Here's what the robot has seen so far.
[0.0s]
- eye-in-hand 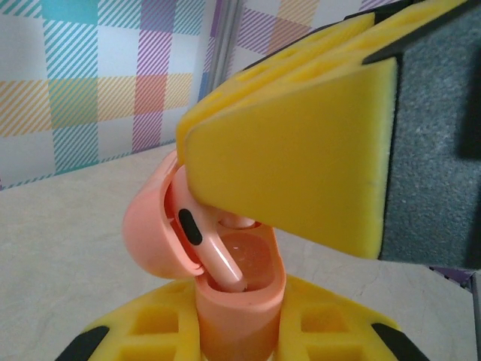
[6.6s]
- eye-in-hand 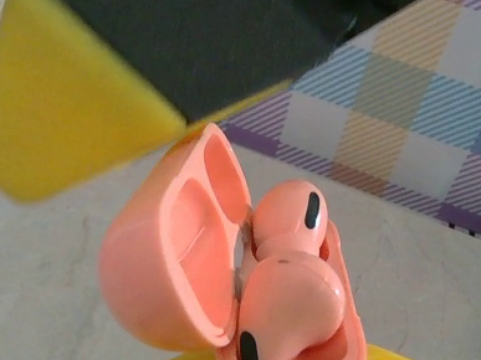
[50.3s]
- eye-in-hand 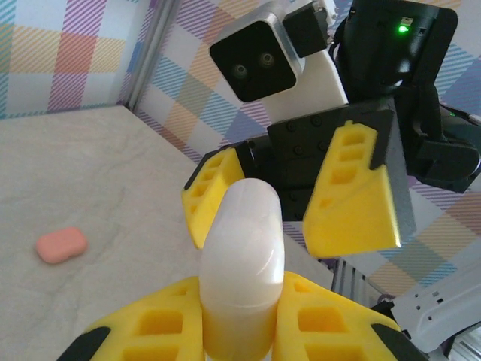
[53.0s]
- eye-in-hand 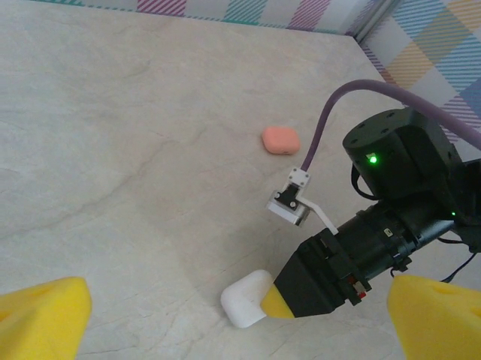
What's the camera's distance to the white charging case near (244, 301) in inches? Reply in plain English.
12.2 in, roughly.
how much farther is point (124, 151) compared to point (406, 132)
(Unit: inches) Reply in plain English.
My estimate is 5.4 in.
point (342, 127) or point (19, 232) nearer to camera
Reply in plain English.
It looks like point (19, 232) is nearer.
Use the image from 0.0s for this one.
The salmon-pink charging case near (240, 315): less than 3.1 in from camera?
yes
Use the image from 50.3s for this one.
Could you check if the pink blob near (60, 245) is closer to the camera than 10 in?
no
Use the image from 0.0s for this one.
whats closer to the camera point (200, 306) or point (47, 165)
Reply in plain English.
Point (200, 306).
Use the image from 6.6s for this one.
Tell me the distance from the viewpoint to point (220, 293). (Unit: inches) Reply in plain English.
2.8 in or so.
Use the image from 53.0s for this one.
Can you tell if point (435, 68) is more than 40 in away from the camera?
no
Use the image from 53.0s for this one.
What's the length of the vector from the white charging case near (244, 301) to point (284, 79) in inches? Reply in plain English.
About 16.3 in, straight-line.
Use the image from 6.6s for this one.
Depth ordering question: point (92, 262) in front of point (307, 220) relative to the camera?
no
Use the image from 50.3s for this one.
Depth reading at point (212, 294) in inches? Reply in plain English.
2.6 in from the camera.
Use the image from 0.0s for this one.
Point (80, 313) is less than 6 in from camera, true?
no
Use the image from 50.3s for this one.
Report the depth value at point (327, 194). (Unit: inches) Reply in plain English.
Its depth is about 4.4 in.
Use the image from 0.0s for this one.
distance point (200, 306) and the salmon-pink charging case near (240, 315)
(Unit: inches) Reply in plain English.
Approximately 0.4 in.
